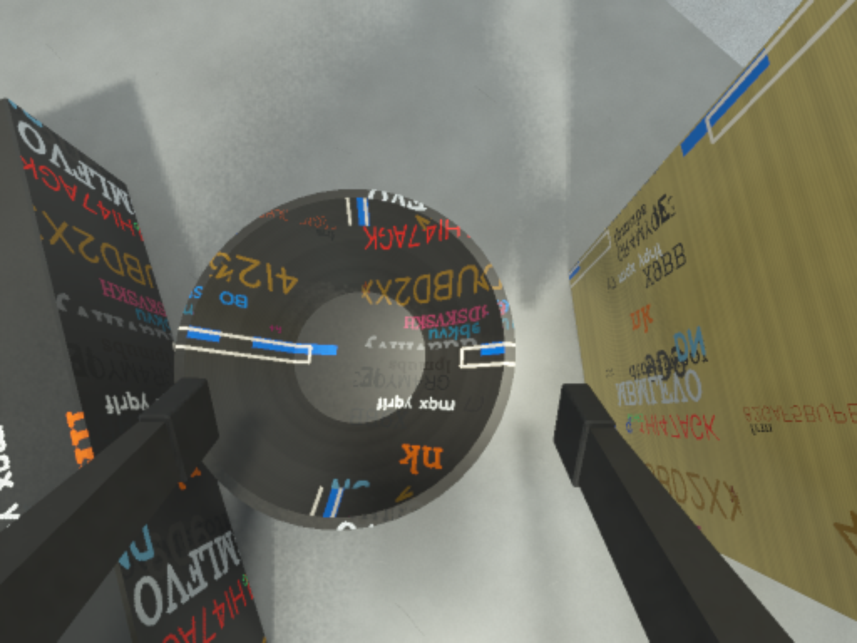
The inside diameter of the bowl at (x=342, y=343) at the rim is 4.3 inches.
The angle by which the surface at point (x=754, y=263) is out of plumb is 0 deg.
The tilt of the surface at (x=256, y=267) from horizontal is 45 deg.
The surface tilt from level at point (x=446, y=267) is 45 deg.
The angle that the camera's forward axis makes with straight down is 13 deg.
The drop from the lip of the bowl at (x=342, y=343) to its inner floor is 1.1 inches.
